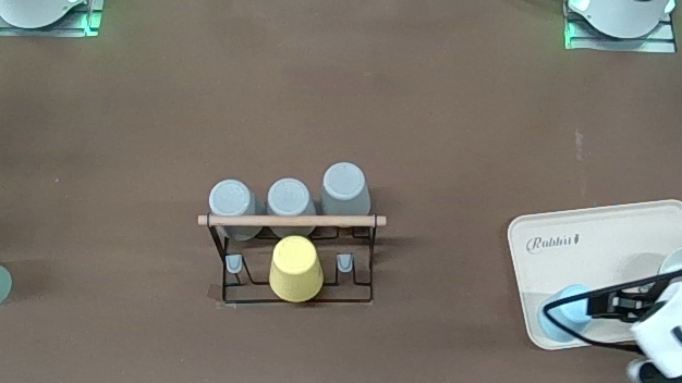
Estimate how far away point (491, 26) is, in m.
1.27
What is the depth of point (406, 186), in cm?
117.0
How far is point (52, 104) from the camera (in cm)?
122.5
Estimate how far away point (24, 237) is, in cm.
114.6
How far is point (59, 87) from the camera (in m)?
1.24
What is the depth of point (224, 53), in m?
1.26
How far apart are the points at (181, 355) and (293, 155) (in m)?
0.38
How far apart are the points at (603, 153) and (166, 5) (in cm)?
80.9
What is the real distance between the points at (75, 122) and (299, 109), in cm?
38.1
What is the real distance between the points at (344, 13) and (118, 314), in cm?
66.3
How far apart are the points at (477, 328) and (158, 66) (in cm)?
71.0
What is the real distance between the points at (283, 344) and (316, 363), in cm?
5.8
